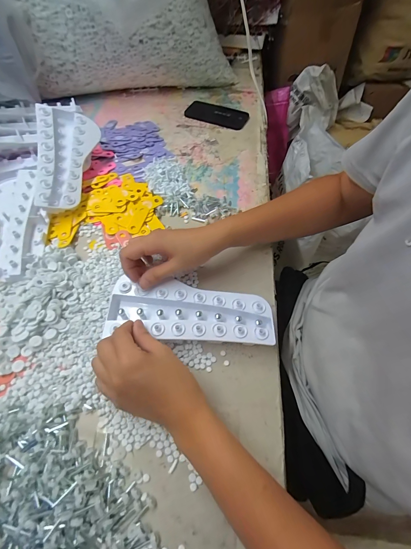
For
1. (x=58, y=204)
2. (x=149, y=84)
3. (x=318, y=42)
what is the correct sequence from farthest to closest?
(x=318, y=42) → (x=149, y=84) → (x=58, y=204)

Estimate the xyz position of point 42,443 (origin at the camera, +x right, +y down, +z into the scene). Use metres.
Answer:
(-0.186, 0.191, 0.301)

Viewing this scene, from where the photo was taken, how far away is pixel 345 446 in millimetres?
324

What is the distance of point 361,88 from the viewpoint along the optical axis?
1.170 meters

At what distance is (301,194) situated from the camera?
42.9 cm

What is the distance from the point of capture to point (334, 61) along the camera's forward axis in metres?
1.017

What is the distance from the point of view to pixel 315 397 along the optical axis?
0.386 meters

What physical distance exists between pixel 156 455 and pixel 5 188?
0.528m

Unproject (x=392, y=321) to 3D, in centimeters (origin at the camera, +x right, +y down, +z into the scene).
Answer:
(18.6, 4.6, 27.1)

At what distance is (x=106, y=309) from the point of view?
396 mm

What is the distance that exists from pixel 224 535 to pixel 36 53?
0.961 meters

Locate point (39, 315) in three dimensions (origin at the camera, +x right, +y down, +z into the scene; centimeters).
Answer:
(-23.5, 5.8, 36.9)

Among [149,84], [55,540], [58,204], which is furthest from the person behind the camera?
[149,84]

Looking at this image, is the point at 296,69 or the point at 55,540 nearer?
the point at 55,540

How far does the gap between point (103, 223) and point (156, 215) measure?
9.8 cm

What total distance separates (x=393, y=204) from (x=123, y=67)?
2.336 feet

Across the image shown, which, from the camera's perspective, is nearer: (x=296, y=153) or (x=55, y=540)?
(x=55, y=540)

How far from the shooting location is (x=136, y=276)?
0.369 meters

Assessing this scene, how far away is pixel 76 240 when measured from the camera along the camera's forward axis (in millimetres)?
470

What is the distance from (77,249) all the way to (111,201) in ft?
0.370

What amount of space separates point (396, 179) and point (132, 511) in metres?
0.449

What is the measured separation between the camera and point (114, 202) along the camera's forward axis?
0.495 meters

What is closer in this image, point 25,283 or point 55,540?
point 55,540
